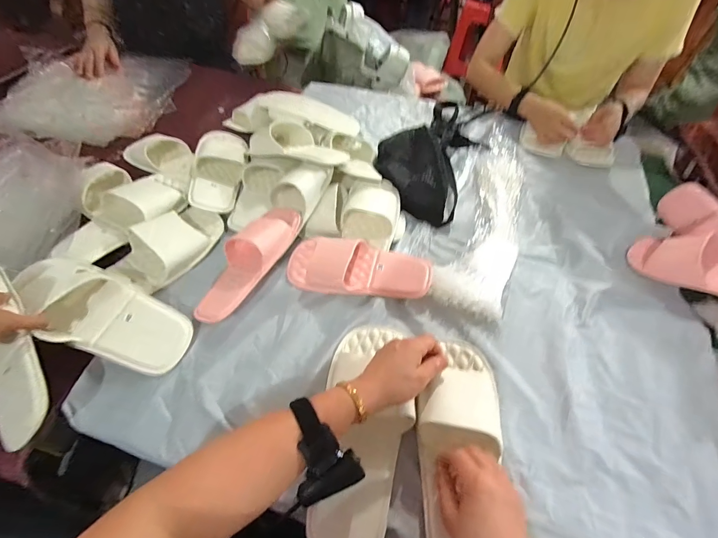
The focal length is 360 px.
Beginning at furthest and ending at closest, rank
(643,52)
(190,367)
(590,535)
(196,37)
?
1. (196,37)
2. (643,52)
3. (190,367)
4. (590,535)

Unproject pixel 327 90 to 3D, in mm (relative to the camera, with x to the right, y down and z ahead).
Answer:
(-87, -500, 991)

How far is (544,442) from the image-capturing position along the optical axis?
1.485 ft

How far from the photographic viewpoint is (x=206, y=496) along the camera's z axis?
30.3 centimetres

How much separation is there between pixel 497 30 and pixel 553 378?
880mm

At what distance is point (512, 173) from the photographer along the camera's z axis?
0.732m

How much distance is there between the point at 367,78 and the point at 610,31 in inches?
25.81

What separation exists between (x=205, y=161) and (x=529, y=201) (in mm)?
668

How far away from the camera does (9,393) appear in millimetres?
428

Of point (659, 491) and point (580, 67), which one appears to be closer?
point (659, 491)

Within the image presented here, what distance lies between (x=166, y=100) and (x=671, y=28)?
48.81 inches

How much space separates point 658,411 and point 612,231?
342 millimetres

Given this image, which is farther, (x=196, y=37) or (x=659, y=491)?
(x=196, y=37)

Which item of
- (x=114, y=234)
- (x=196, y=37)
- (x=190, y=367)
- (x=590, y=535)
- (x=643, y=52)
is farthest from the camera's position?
(x=196, y=37)

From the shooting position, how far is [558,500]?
41.3cm

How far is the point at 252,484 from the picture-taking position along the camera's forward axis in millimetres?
327

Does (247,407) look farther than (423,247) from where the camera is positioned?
No

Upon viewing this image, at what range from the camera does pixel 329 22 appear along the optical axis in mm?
1319

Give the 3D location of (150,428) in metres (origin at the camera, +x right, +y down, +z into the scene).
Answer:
(-0.270, 0.207, 0.459)

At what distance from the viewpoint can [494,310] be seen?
0.552 m

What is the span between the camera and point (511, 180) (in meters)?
0.722

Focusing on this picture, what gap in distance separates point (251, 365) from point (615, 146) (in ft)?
3.171

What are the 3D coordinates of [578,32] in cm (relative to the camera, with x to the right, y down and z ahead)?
(55.0, -59.4, 89.0)
